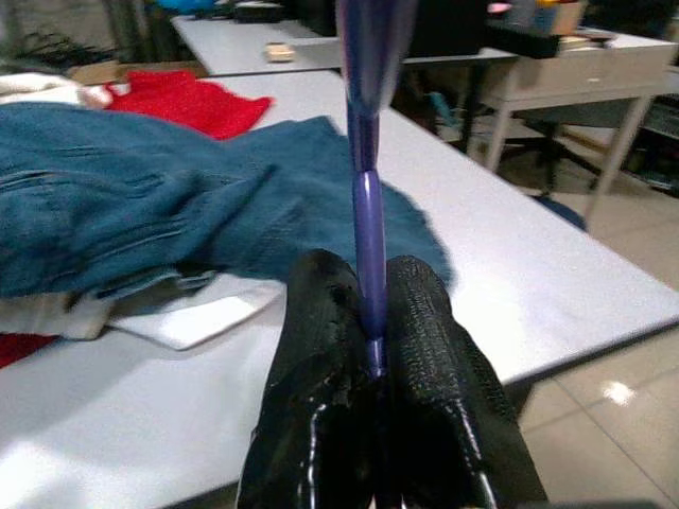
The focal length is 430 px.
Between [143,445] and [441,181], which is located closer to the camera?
[143,445]

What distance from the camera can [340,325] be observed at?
0.215 feet

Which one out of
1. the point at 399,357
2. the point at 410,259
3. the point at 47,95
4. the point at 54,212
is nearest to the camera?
the point at 399,357

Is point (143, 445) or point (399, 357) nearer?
point (399, 357)

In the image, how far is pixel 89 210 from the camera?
21.5 cm

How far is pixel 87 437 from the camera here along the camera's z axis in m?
0.200

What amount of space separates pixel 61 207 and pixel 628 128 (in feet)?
4.564

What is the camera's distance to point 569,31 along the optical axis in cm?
101.8

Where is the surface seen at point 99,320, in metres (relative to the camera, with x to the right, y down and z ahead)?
(-0.135, 0.040, 0.240)

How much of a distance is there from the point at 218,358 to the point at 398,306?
19.2 cm

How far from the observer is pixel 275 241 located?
0.265 meters

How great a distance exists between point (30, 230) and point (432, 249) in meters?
0.248

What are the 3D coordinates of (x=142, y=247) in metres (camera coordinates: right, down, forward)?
(-0.104, -0.001, 0.226)

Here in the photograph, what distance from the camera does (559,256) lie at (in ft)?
1.104

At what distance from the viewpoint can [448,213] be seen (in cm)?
38.1

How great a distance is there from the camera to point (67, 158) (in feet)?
0.865

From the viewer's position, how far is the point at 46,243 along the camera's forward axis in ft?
0.623

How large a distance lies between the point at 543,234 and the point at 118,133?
34.6 cm

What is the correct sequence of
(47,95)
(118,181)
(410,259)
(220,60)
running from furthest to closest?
(220,60)
(47,95)
(118,181)
(410,259)

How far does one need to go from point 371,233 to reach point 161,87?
60.3 centimetres

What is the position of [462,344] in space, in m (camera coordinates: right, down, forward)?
(0.018, 0.014, 0.064)

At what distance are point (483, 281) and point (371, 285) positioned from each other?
0.255 metres

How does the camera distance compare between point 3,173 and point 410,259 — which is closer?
point 410,259
